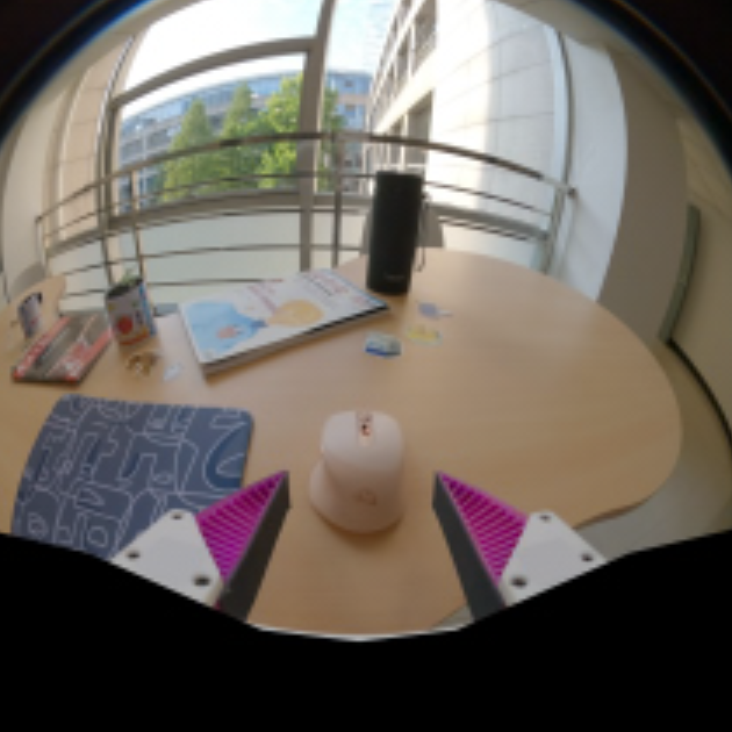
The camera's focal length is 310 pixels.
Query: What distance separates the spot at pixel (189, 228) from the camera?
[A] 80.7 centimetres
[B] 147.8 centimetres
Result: B
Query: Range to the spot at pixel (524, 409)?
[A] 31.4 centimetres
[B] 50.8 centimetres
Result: A
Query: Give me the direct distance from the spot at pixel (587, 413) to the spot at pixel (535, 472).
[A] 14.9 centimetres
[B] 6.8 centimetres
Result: A
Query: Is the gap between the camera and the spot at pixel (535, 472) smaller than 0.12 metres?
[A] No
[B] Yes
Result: A
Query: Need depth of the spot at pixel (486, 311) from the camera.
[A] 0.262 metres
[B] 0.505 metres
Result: B
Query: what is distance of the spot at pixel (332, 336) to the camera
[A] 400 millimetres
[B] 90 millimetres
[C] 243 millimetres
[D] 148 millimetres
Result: A
